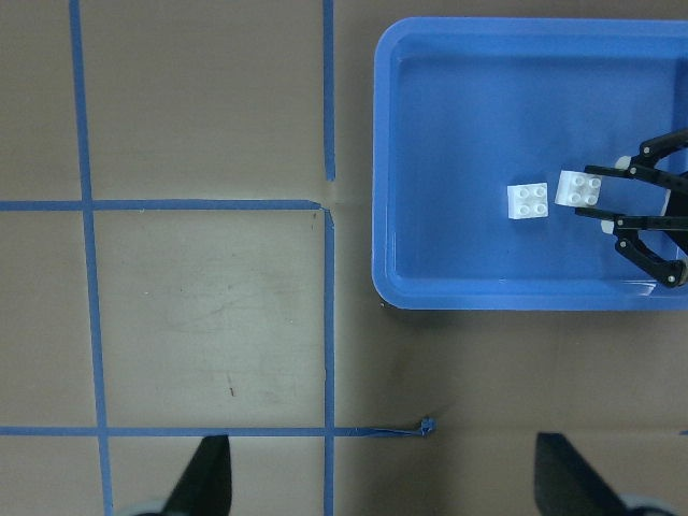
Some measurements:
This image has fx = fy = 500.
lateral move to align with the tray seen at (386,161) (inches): 1 to the right
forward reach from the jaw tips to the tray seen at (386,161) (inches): 12
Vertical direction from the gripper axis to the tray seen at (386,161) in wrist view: up
